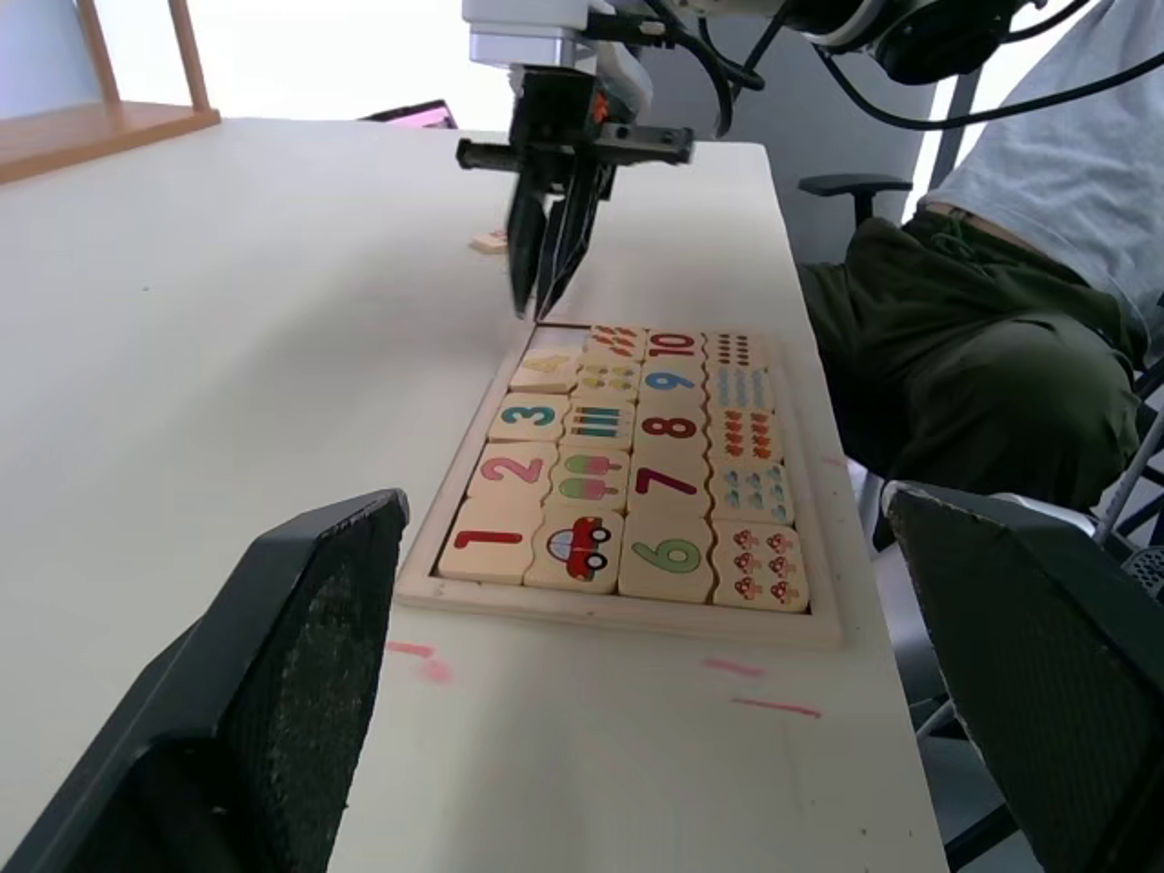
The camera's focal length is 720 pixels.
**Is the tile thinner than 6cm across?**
Yes

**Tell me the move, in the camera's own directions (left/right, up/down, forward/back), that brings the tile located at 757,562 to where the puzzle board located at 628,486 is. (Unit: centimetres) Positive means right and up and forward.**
[-3.8, +2.2, +3.0]

